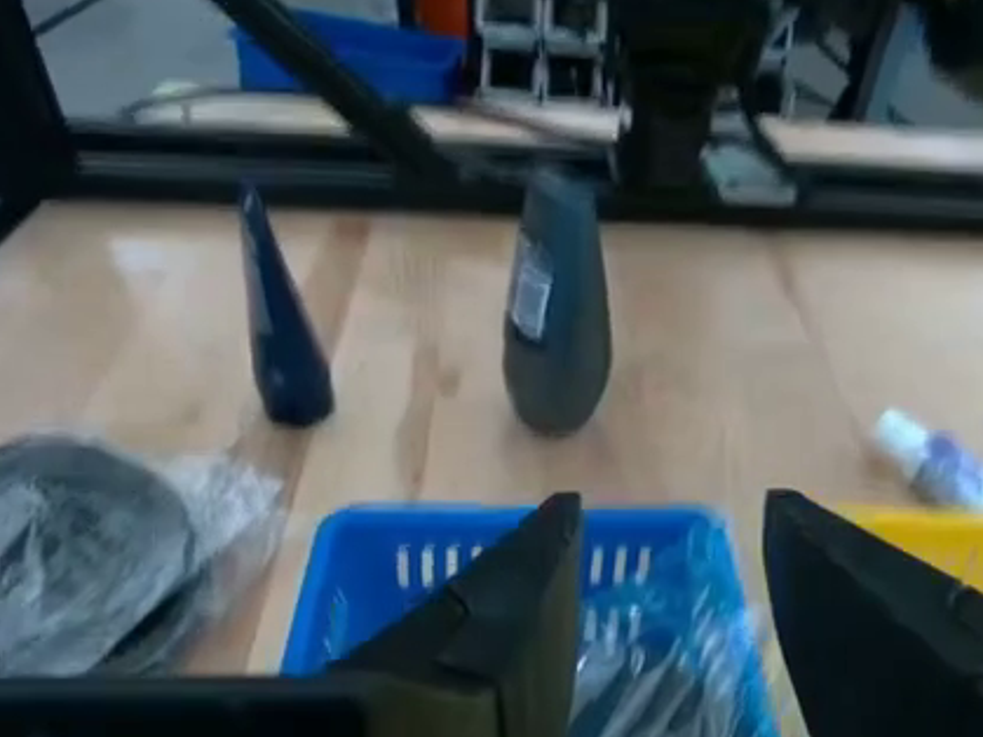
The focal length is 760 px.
How far is the dark deodorant at x=552, y=299 from my fingertips in centimeters? Digits only.
17.4

